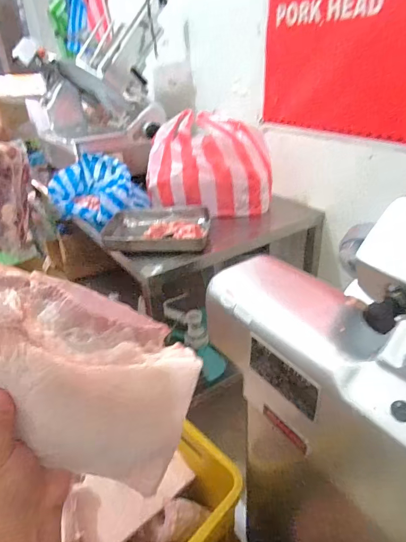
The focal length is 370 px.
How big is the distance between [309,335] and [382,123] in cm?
76.0

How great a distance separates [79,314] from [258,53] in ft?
4.87

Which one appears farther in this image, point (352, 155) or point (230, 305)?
point (352, 155)

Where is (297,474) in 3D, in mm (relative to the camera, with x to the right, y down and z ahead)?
(177, 379, 688)

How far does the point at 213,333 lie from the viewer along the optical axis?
63.5 cm

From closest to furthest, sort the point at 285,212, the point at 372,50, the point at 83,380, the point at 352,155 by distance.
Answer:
the point at 83,380 → the point at 372,50 → the point at 352,155 → the point at 285,212

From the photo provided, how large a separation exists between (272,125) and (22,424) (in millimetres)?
1207

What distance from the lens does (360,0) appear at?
0.92 meters

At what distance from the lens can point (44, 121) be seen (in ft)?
5.74

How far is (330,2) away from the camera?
3.238 feet

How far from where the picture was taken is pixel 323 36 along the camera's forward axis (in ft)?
3.41

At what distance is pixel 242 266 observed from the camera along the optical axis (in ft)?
2.09

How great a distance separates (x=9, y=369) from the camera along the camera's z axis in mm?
318

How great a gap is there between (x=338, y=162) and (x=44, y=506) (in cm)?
111.9

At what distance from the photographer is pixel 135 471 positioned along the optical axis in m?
0.36

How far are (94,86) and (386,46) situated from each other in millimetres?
1086

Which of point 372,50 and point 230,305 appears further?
point 372,50

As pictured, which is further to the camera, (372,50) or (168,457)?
(372,50)

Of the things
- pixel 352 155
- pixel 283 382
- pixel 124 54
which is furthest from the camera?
pixel 124 54

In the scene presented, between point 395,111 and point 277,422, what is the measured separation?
2.769ft

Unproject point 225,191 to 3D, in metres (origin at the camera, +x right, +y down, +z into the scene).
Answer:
(0.071, -0.253, 1.162)

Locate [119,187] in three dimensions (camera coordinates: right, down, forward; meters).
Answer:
(-0.277, -0.277, 1.207)

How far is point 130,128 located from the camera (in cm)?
151.9
